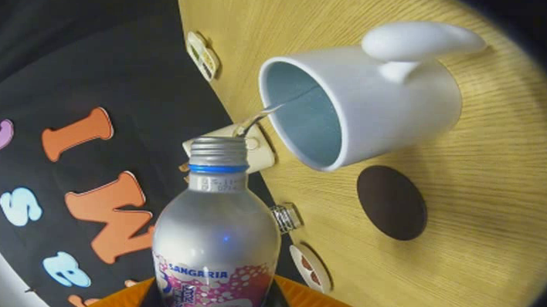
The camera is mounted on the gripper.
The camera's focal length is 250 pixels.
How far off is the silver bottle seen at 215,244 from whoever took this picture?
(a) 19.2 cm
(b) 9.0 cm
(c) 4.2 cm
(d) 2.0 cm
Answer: b
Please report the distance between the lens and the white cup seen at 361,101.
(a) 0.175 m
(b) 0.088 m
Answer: b
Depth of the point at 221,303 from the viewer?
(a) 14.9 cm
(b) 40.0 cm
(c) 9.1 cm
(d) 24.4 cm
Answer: c
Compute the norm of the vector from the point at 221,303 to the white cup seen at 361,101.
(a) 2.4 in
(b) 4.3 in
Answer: b
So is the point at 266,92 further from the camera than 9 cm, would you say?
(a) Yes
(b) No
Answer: a
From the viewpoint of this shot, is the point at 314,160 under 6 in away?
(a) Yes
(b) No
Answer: a
